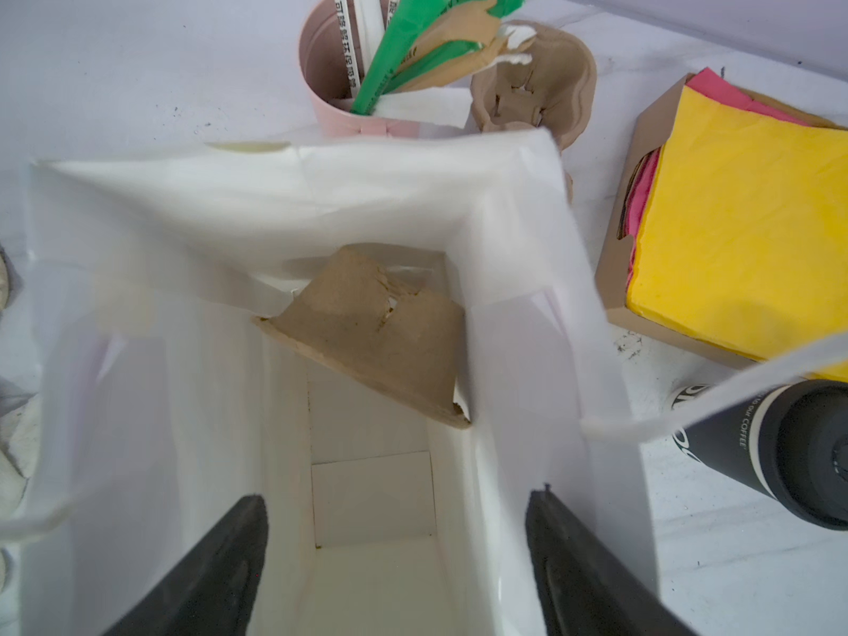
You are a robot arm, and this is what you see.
To grasp the takeout coffee @ [800, 451], the jaws have to slide right.
Depth-wise, along the approach, the takeout coffee @ [800, 451] lies in front of the fingers by 9.8 centimeters.
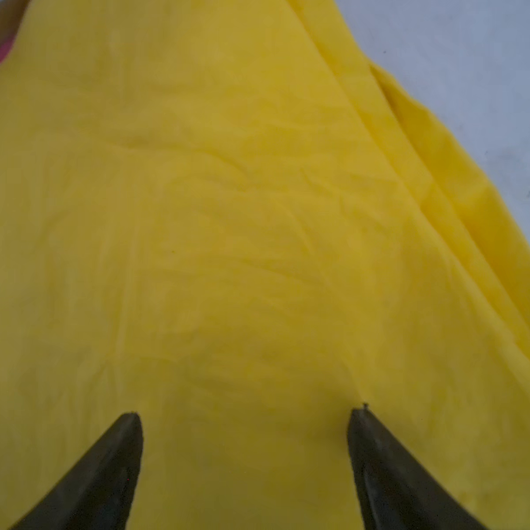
To grasp the top yellow napkin @ [191, 229], the jaws have to slide left.
Depth-wise, along the approach, the top yellow napkin @ [191, 229] lies in front of the fingers by 3.3 centimeters.
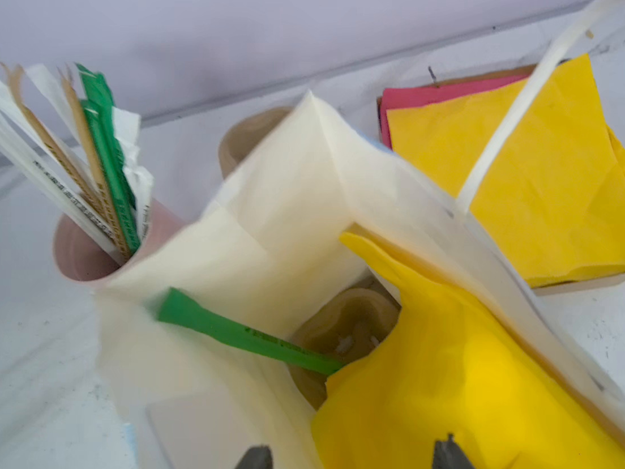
To grasp the paper bag @ [282, 199], the jaws have to slide left.
Depth-wise, along the approach, the paper bag @ [282, 199] lies in front of the fingers by 9.2 centimeters.
